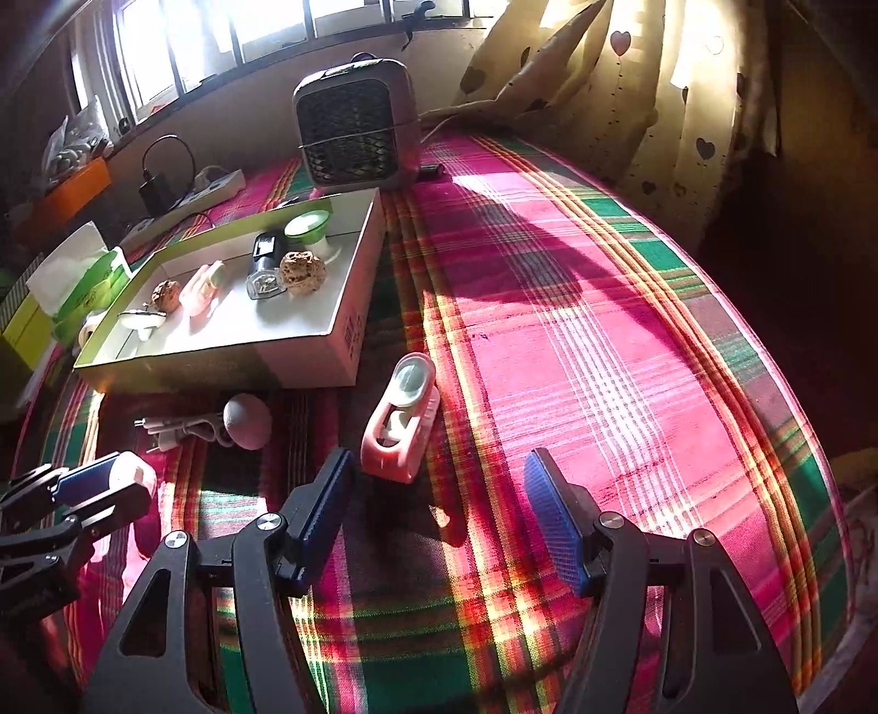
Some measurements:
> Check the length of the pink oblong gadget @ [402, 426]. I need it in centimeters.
5.0 cm.
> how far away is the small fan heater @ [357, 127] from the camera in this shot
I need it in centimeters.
Looks like 23.1 cm.
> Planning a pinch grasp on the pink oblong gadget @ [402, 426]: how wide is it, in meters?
Probably around 0.022 m.
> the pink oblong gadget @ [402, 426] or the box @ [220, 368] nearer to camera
The pink oblong gadget is closest.
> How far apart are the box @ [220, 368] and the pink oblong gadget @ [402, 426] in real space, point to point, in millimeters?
They're about 98 mm apart.
